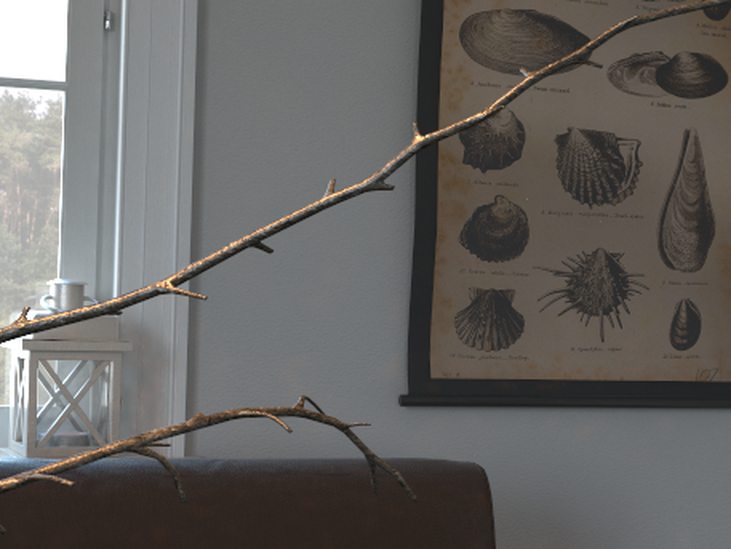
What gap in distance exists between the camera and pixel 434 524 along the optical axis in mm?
2149

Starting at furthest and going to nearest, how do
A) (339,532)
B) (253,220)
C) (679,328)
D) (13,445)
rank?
(679,328) → (253,220) → (13,445) → (339,532)

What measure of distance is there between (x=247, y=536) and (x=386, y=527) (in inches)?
8.4

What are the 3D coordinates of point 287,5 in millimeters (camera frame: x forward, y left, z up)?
(2723, 151, 515)

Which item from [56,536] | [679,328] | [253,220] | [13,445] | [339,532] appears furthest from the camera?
[679,328]

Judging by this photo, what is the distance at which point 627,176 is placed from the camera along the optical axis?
9.52ft

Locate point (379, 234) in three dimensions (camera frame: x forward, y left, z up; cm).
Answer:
(278, -3, 8)

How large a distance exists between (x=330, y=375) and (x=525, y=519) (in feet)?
1.66

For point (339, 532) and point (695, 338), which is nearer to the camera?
point (339, 532)

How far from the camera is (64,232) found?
103 inches

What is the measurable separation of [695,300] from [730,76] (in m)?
0.47

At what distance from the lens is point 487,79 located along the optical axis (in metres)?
2.81

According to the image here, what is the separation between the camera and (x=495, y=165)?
9.21ft

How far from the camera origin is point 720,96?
9.75 ft

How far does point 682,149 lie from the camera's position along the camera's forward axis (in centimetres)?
294

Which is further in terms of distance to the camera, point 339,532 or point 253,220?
point 253,220

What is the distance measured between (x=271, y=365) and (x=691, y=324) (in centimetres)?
89

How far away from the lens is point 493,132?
2.81 metres

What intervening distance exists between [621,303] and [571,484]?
1.25 ft

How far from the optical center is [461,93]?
2.79m

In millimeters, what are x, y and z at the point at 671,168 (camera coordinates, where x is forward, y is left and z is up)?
(2934, -626, 216)

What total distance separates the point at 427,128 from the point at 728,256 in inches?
28.0

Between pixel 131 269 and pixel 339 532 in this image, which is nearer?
pixel 339 532
